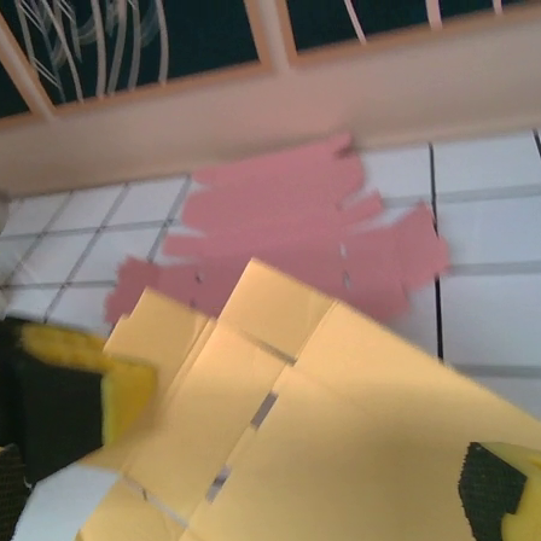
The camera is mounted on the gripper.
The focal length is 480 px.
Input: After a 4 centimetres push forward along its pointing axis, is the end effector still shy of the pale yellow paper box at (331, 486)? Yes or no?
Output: Yes
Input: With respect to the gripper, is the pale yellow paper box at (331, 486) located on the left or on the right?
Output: Right
